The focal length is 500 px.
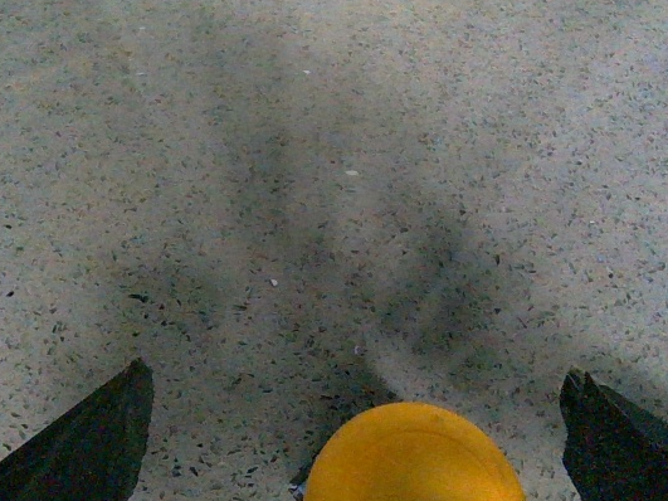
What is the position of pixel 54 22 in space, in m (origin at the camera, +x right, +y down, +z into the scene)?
(-0.135, -0.110, 0.238)

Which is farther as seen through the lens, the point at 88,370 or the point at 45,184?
the point at 45,184

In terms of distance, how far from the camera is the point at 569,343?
173 millimetres

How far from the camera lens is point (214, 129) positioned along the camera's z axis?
0.21 m

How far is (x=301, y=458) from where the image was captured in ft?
0.48

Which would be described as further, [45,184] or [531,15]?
[531,15]

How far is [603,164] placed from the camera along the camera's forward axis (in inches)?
8.41

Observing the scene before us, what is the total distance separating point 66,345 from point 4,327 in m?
0.02

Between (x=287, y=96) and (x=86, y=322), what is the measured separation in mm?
126

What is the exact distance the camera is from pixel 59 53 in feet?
0.75

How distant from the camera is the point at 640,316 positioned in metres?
0.18

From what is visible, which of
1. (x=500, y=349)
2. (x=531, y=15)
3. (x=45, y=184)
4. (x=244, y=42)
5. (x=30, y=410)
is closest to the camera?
(x=30, y=410)

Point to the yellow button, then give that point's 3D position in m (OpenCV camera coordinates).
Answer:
(417,496), at (0.013, 0.037, 0.075)

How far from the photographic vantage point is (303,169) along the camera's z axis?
203 mm

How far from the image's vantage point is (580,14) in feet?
0.86

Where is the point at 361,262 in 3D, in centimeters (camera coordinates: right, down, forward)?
(1.0, 0.4, 18.4)

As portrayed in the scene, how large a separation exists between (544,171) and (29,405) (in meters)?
0.21

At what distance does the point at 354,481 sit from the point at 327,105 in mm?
176
